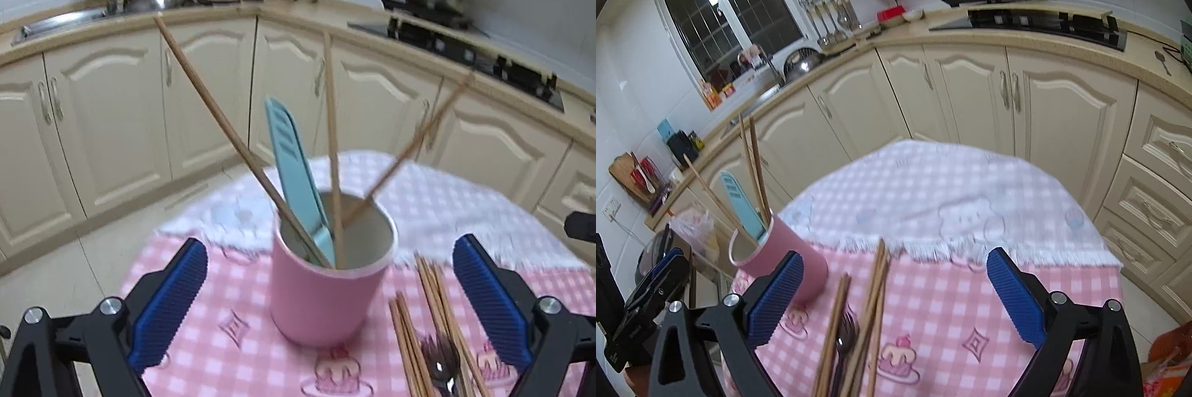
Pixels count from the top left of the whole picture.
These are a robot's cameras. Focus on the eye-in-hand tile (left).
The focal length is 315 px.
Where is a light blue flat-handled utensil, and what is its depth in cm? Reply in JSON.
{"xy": [293, 169], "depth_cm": 21.0}
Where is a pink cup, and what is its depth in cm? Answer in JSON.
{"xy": [331, 283], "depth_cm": 16.7}
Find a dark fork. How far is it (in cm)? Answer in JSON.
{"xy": [443, 367], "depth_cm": 20.4}
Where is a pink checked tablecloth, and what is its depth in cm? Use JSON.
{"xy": [234, 388], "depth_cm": 17.6}
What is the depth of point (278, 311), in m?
0.216
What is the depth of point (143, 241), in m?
1.039
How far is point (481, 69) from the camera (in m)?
0.849
